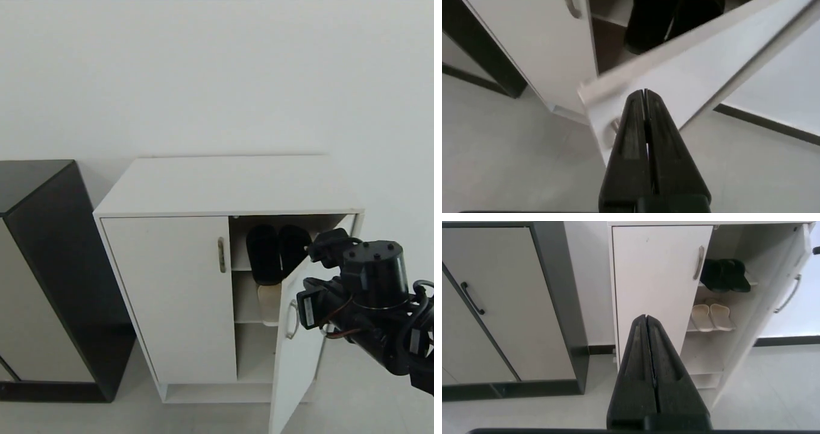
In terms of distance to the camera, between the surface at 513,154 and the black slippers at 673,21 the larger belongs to the surface at 513,154.
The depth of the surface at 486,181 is 0.883 m.
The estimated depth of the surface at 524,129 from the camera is 0.971 m.
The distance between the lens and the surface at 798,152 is 0.978 m.
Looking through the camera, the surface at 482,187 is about 0.874 m away.
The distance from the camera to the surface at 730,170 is 0.936 m.
